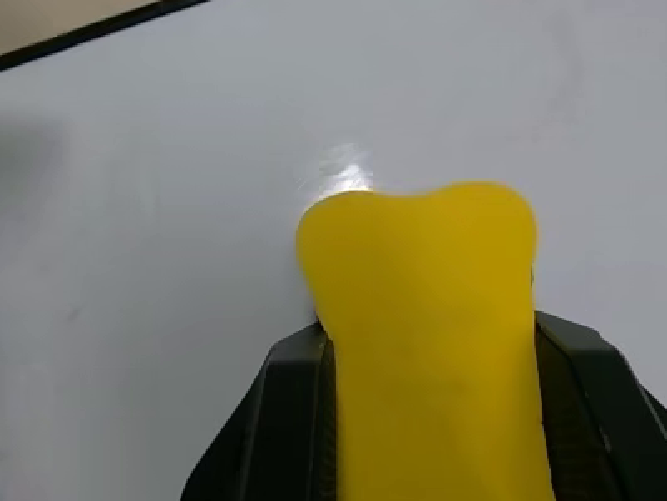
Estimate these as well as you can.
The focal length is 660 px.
Question: The spot at pixel <410, 398> to the eraser at <439, 436>, how far? [cm] Reply in plain English.
Answer: They're about 0.6 cm apart.

Question: Please determine how far apart the spot at pixel <524, 232> and the spot at pixel <556, 421> are. [cm] Reply in plain English.
Answer: approx 3.0 cm

Question: Distance between the spot at pixel <524, 268> and the spot at pixel <165, 0> please
[cm] Reply in plain English.
Answer: It comes to 9.9 cm.

Question: Camera-to-spot at pixel <321, 358> range? [cm] Reply in plain English.
Answer: The depth is 8.3 cm.

Question: Give an estimate of the distance between the spot at pixel <321, 358> and the spot at pixel <573, 335>. [cm] Reply in plain English.
Answer: About 3.3 cm apart.

Question: So how far away from us is the eraser at <439, 436> in this picture? [cm] Reply in plain English.
Answer: 8.1 cm from the camera.

Question: From this vantage point, how far off is the spot at pixel <573, 335>? [cm] Reply in plain English.
Answer: It's roughly 8.3 cm from the lens.

